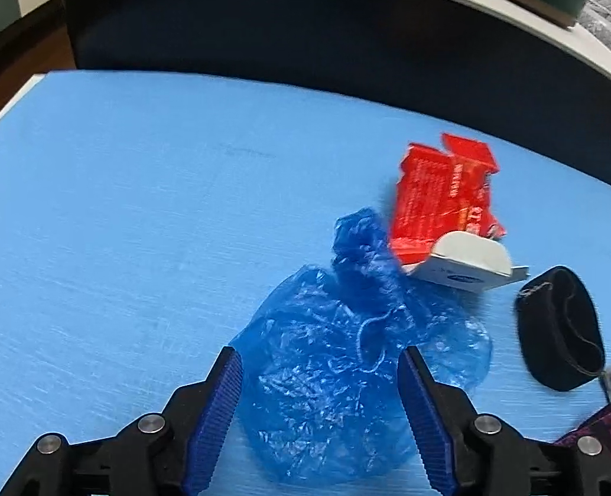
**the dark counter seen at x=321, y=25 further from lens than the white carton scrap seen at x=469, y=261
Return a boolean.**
true

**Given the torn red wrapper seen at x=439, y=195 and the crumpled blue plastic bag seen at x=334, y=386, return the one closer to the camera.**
crumpled blue plastic bag

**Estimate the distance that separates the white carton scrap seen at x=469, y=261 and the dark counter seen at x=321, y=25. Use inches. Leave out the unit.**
7.9

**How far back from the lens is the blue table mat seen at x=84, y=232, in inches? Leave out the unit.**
6.4

